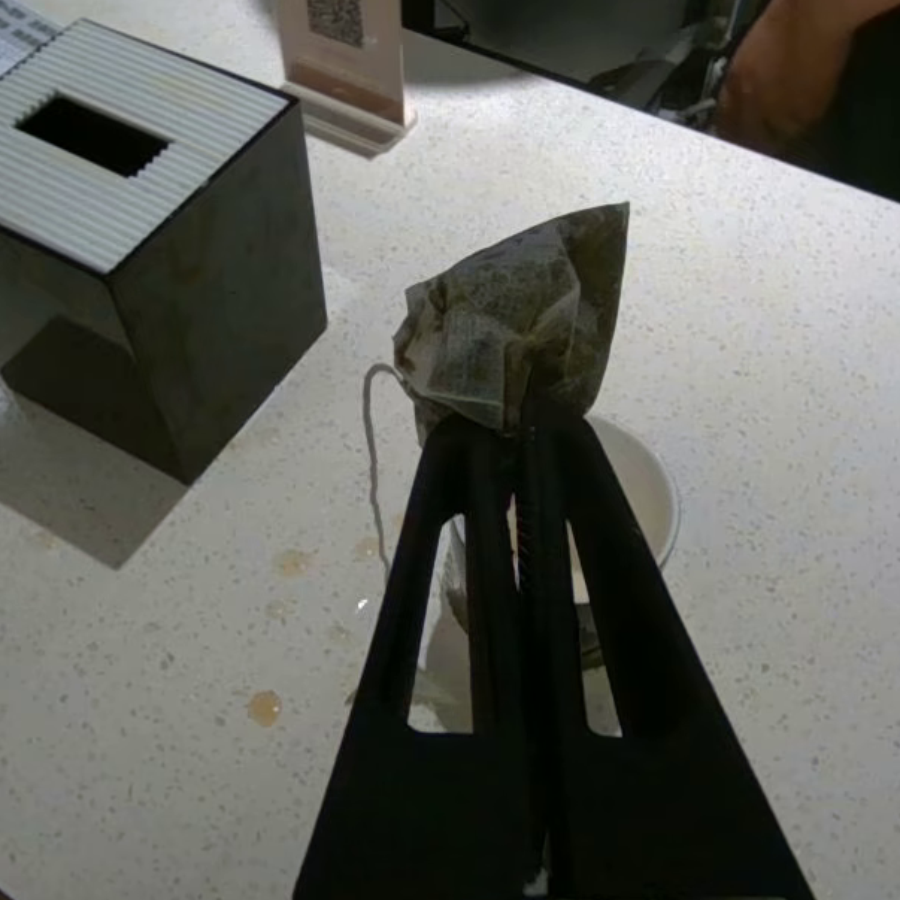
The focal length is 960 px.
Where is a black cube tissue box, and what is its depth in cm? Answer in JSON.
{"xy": [105, 199], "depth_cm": 39.7}
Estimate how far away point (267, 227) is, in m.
0.454
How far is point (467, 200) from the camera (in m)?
0.607
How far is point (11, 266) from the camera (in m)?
0.411
